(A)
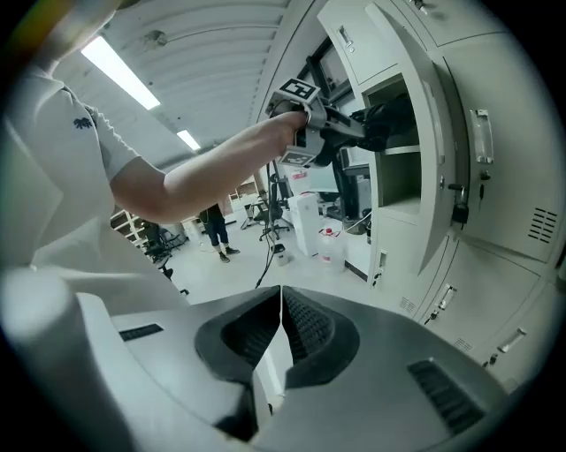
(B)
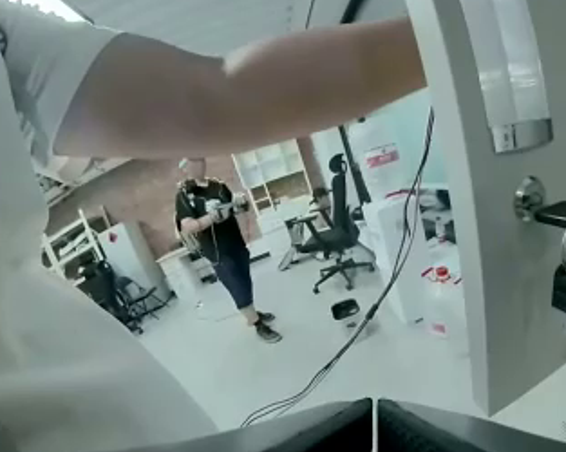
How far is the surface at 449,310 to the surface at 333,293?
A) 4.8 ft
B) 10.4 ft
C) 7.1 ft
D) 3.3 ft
A

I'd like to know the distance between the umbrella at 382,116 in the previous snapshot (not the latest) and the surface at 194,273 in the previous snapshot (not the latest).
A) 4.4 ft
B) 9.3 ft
B

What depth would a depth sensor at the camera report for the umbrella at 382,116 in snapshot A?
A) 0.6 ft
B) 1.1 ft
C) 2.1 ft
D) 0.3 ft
A

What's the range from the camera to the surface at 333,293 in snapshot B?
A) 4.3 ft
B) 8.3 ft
B

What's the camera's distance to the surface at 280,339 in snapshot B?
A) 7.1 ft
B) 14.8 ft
A

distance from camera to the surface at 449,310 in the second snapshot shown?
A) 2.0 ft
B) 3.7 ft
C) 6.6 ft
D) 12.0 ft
B

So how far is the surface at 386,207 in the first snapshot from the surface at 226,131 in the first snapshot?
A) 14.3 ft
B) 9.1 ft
A

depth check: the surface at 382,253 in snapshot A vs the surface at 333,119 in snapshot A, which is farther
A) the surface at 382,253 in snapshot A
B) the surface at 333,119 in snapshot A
A

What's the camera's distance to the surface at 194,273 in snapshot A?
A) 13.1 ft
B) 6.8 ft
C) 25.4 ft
B

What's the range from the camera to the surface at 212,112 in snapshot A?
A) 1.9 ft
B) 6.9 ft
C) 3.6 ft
B

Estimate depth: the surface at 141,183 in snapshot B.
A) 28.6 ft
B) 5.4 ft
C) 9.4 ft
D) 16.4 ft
D

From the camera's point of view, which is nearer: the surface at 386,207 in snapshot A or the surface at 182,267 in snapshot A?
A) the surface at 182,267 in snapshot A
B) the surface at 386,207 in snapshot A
B

